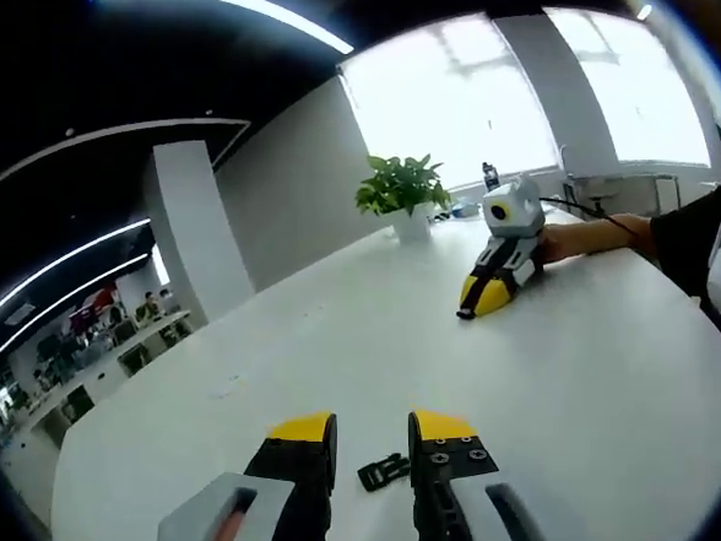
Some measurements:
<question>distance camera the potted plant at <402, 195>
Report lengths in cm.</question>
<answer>95.2 centimetres</answer>
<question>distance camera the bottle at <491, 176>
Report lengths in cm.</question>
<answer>113.2 centimetres</answer>
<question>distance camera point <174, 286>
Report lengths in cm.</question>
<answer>244.9 centimetres</answer>
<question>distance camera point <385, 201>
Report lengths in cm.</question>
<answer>102.6 centimetres</answer>
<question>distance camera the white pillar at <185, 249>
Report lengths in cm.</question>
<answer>226.5 centimetres</answer>
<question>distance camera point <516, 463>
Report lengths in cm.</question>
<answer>9.6 centimetres</answer>
